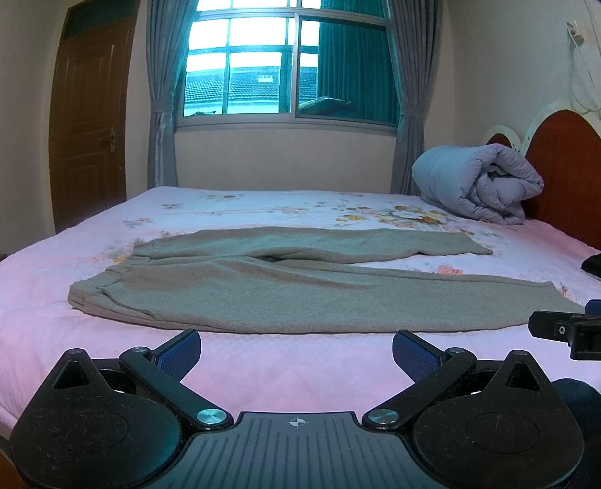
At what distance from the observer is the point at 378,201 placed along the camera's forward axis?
131.3cm

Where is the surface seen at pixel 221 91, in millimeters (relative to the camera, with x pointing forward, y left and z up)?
(1869, 564, 1113)

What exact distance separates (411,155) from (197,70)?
5.457 feet

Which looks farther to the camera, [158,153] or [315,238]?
[158,153]

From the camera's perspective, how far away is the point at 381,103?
1.970m

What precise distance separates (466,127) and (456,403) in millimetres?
2236

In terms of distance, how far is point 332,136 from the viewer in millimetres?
1919

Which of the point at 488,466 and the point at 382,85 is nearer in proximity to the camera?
the point at 488,466

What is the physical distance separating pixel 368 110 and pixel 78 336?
7.171 ft

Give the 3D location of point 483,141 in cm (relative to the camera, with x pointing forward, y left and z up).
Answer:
(156.1, -119.0, 69.3)

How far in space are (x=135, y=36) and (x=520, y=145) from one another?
102.31 inches

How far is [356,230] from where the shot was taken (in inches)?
28.95

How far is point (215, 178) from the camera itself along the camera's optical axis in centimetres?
190.9

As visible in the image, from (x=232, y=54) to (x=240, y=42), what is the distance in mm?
109

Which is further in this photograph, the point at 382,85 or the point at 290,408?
the point at 382,85

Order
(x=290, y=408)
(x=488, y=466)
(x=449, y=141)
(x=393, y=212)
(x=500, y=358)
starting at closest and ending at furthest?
(x=488, y=466), (x=290, y=408), (x=500, y=358), (x=393, y=212), (x=449, y=141)

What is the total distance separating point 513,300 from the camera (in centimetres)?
40.5

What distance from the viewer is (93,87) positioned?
62.15 inches

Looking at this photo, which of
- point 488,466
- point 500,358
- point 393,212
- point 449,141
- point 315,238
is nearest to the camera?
point 488,466

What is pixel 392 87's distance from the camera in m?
1.920

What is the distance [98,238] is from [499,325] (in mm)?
892

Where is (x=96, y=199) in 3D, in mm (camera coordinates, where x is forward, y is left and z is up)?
(1838, 1565, 375)

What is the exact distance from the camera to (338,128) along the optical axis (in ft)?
6.291
